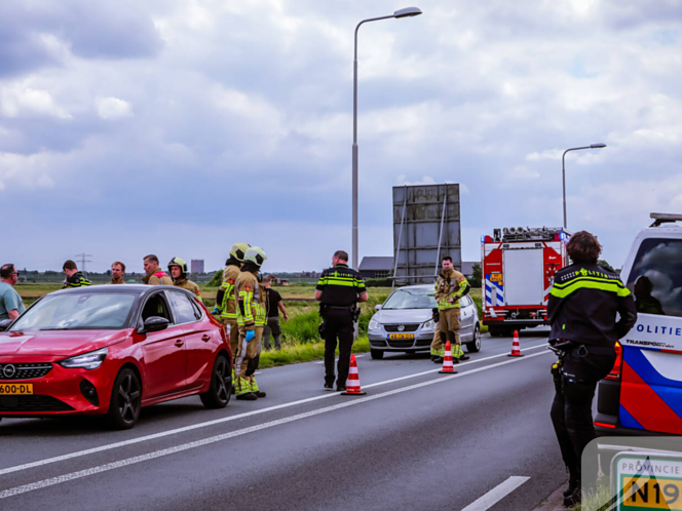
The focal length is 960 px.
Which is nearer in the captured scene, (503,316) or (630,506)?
(630,506)

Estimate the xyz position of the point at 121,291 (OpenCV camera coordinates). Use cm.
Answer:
(-259, 43, 1121)

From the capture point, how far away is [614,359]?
6544mm

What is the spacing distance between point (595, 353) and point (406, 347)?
15034 millimetres

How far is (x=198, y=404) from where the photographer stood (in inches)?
503

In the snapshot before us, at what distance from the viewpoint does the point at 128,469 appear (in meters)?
7.90

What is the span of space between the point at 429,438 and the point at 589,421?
335cm

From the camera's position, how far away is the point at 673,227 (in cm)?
700

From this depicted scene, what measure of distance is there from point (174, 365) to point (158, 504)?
179 inches

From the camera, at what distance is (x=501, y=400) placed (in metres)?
13.2

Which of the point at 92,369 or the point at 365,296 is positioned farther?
the point at 365,296

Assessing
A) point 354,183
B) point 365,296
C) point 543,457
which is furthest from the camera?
point 354,183

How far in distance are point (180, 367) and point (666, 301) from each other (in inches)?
245

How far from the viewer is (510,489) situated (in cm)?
735

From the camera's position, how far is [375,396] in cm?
1350

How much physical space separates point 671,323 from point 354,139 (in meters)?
19.1

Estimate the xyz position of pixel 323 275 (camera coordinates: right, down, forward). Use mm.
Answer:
(-263, 291, 13904)

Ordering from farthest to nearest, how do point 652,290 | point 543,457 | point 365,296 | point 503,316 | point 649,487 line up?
1. point 503,316
2. point 365,296
3. point 543,457
4. point 652,290
5. point 649,487

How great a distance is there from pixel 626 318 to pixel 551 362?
1337cm

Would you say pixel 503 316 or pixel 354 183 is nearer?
pixel 354 183

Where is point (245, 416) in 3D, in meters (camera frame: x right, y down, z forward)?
(-1.13, 1.91, 11.33)

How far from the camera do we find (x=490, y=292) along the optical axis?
30384mm

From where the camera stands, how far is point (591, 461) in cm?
670
